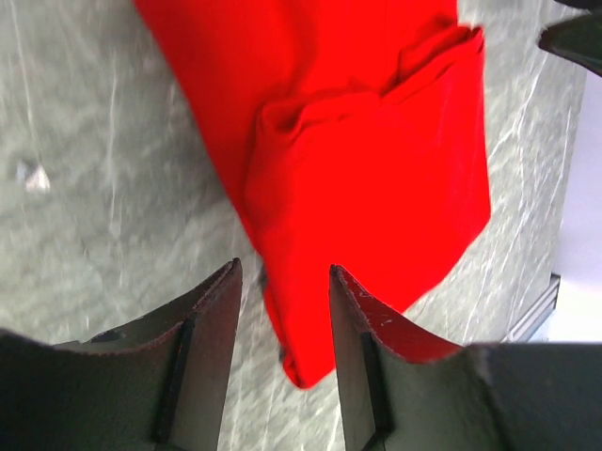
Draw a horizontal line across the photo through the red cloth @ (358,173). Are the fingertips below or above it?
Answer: Below.
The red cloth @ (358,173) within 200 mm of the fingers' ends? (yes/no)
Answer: Yes.
